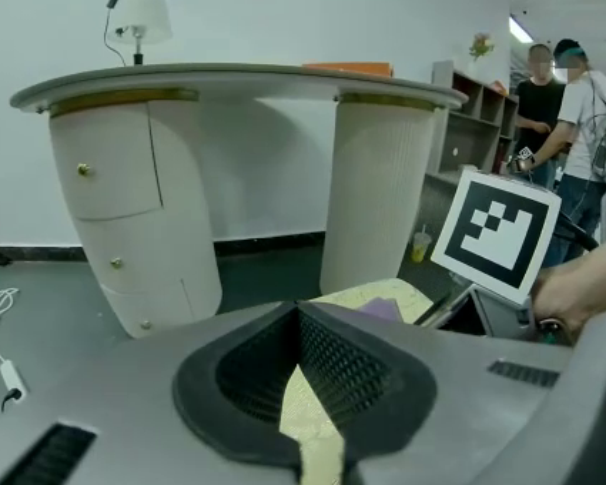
**What distance is there between the point at [211, 137] and the point at [469, 287] (inches)?**
35.9 in.

**distance from camera to the point at [368, 74] (inches)?**
12.5 in.

**What is the distance between the camera and the point at [469, 287] (inches)?**
4.7 in.

**What is the true 3D distance from the point at [290, 277] to the point at [368, 74] (inches)?**
32.9 in.

**Which one is closer to the lens, the point at [244, 357] or the point at [411, 280], in this image?**
The point at [244, 357].

**Looking at this photo, what's the depth of the point at [290, 277] (inches)?**
38.8 in.

**the point at [312, 137] vs the point at [211, 137], which is further away**
The point at [312, 137].

**Tell me the distance between the point at [312, 137] and the point at [411, 280]. Give it in inches.**
31.9 in.

